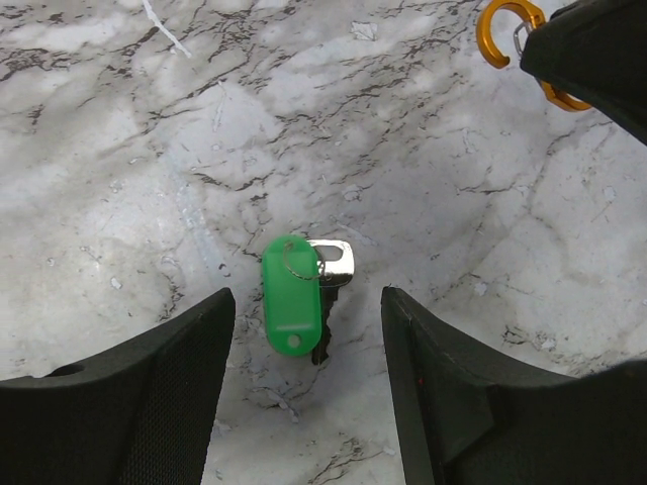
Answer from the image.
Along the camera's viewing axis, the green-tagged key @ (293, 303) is 0.157 m out.
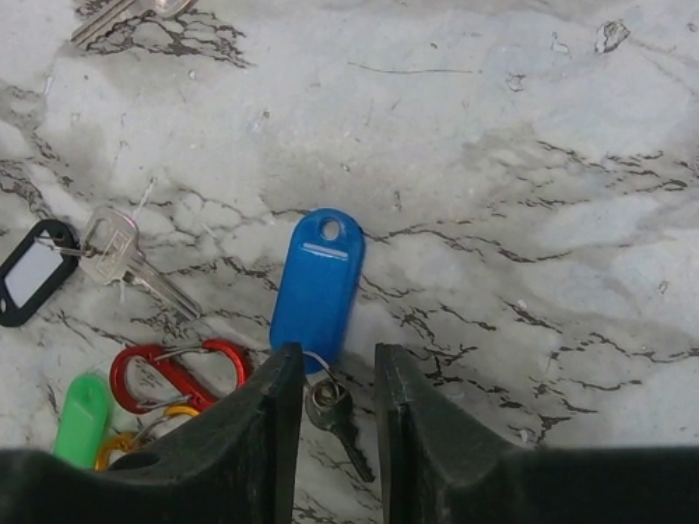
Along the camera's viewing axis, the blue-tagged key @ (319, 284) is 0.159 m out.
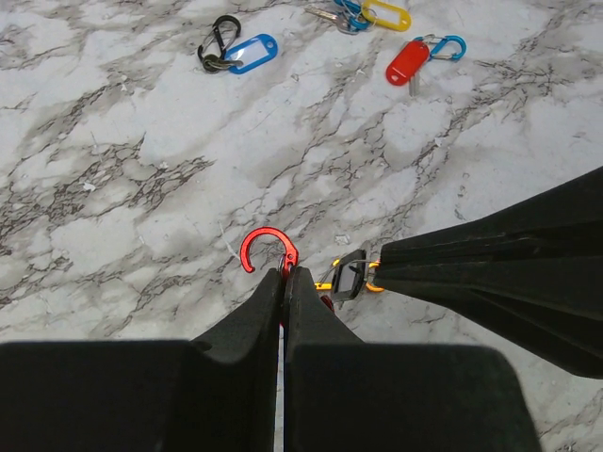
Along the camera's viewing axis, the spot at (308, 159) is 0.295 m out.
